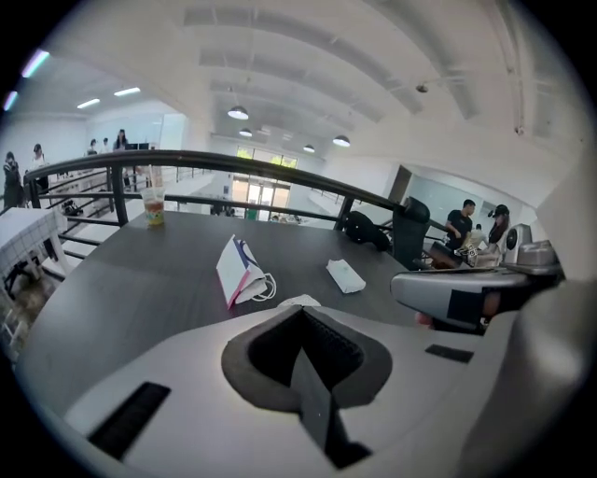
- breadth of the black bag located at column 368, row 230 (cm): 12.3
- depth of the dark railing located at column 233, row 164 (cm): 57.2
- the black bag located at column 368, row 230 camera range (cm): 64.7
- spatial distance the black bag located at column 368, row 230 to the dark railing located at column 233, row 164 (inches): 27.9
